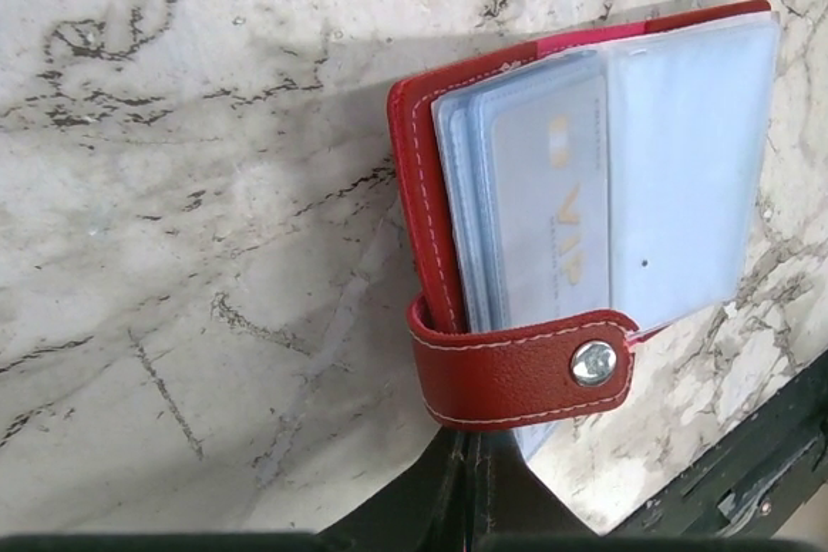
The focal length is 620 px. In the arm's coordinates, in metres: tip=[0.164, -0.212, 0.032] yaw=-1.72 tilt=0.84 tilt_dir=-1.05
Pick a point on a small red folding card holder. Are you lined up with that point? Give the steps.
Small red folding card holder: at (495, 376)
Spot straight below the gripper: (415, 392)
Offset right in the picture ≈ -0.014 m (measured in the arm's xy plane; from this camera angle, the point appears right of the landing spot)
Offset up in the picture ≈ 0.025 m
Picture right, in the arm's axes = (cos(yaw), sin(yaw)) = (cos(-1.72), sin(-1.72)) = (-0.149, -0.989)
Picture up, in the arm's axes = (-sin(yaw), cos(yaw)) = (0.989, -0.149)
Move = offset right * picture right + offset up * picture up = -0.014 * (-0.149, -0.989) + 0.025 * (0.989, -0.149) = (0.027, 0.010) m
New position = tip + move = (0.164, -0.212) + (0.027, 0.010) = (0.191, -0.202) m
Length of the move = sqrt(0.027^2 + 0.010^2) = 0.029 m
Lined up (within 0.02 m)? 0.029 >= 0.02, so no
